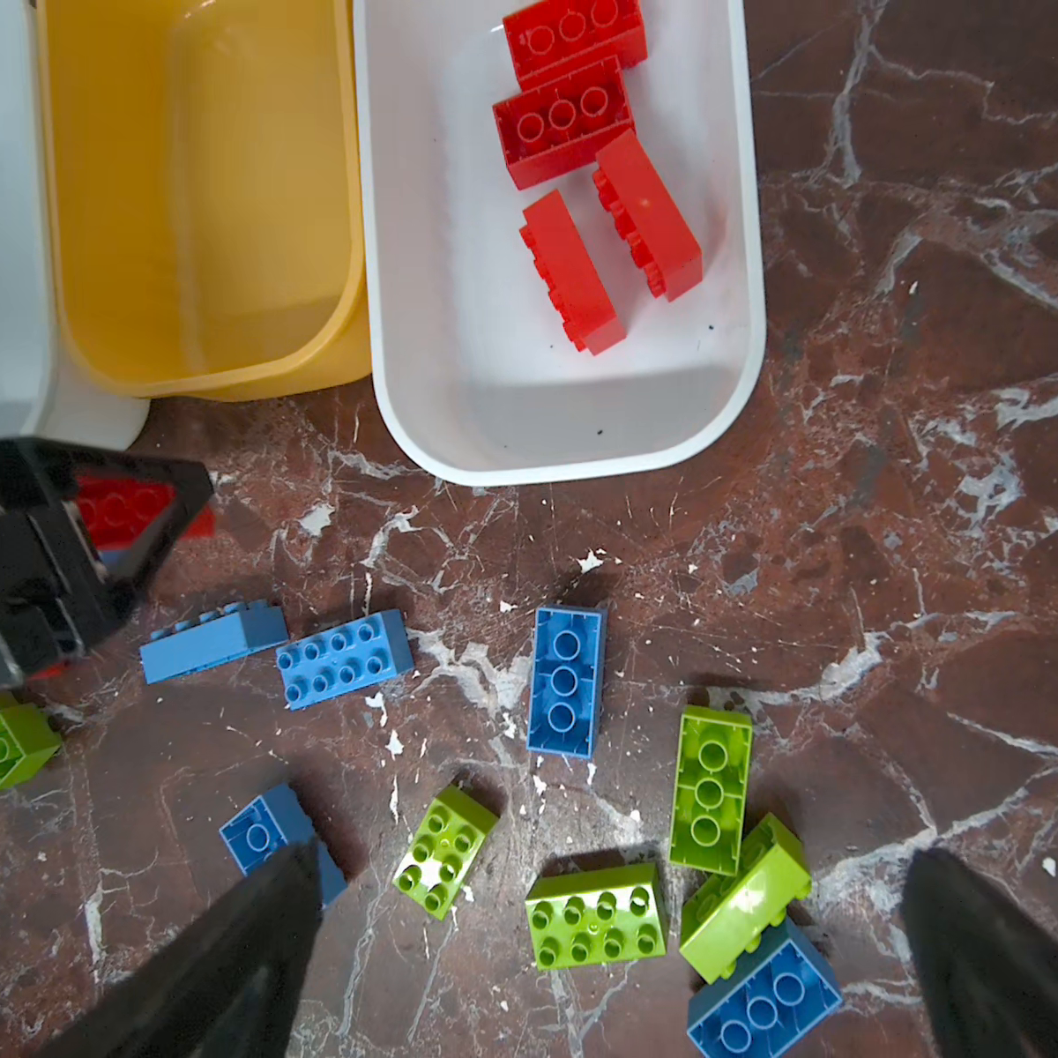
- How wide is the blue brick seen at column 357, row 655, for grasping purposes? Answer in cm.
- Approx. 3.2 cm
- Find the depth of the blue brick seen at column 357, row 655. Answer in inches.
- Approx. 12.1 in
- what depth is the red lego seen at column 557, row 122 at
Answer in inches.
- Approx. 11.4 in
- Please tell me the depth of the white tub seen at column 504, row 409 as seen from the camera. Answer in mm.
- Approx. 309 mm
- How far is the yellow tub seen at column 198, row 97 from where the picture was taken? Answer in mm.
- Approx. 345 mm
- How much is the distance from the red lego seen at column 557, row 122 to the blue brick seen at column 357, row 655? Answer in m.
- Approx. 0.267 m
